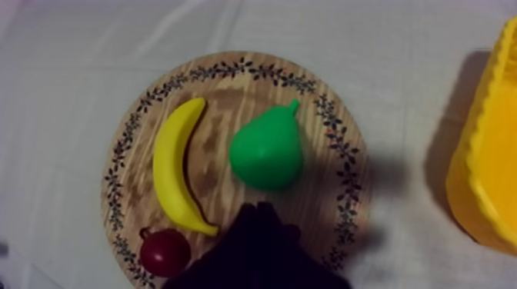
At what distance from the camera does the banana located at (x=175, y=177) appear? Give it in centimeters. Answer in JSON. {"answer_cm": 28.9}
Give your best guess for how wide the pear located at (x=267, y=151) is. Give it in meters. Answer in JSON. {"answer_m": 0.066}
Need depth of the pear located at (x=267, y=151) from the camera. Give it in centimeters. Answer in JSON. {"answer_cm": 26.0}
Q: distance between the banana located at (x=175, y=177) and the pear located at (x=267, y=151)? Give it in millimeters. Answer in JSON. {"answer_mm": 100}
